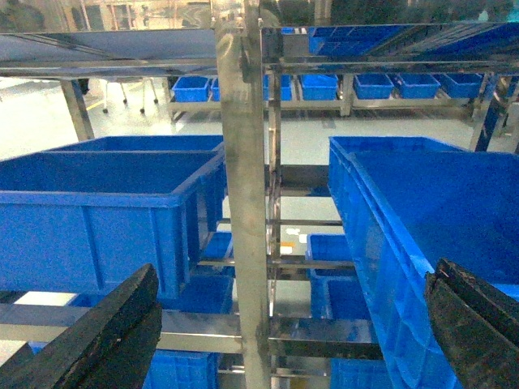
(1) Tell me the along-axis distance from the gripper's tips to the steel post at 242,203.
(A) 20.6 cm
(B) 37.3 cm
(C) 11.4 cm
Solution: (A) 20.6 cm
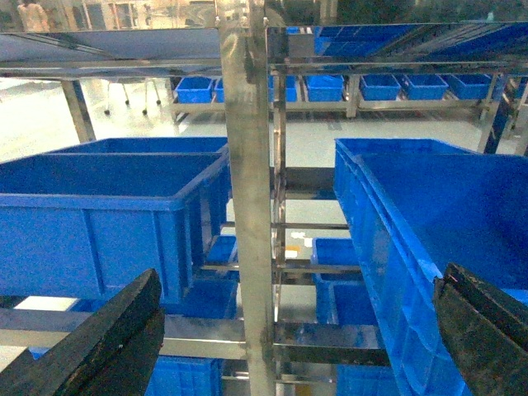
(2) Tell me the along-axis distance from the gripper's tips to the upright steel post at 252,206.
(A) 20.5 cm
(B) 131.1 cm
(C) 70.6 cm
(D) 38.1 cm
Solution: (A) 20.5 cm
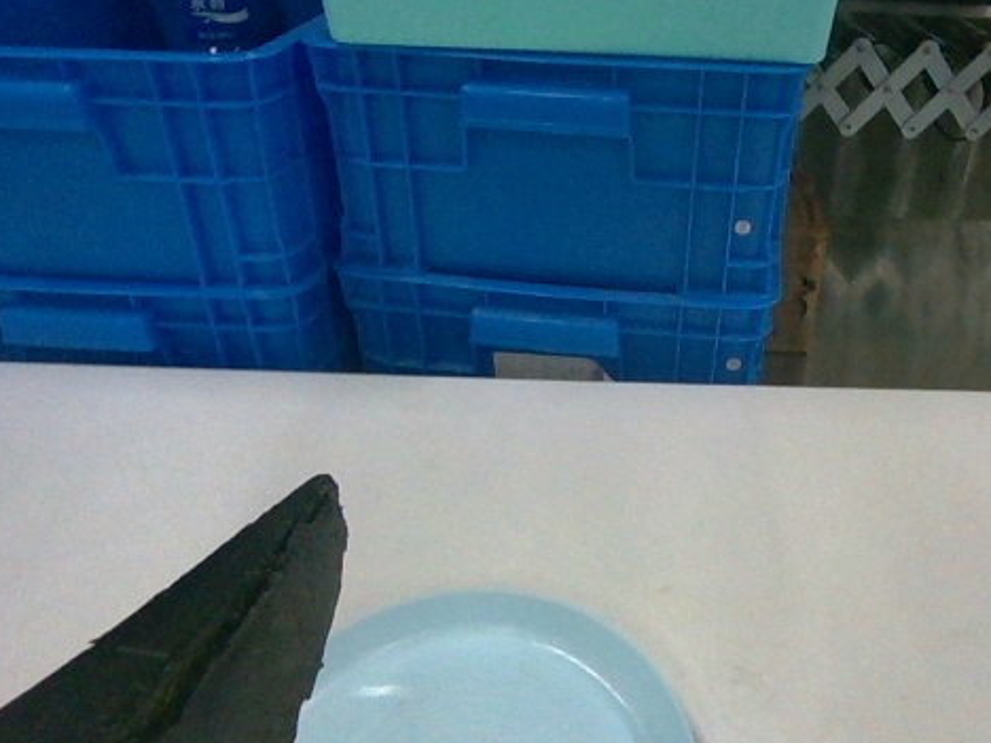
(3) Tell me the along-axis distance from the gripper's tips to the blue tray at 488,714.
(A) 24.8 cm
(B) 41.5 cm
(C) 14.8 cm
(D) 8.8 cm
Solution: (C) 14.8 cm
